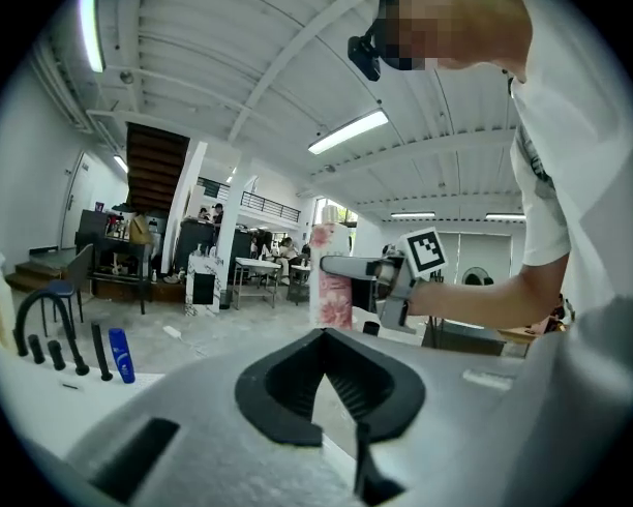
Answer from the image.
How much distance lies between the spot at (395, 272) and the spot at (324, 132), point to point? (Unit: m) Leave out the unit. 2.57
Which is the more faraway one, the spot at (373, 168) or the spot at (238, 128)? spot at (373, 168)
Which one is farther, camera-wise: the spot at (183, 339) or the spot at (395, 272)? spot at (183, 339)
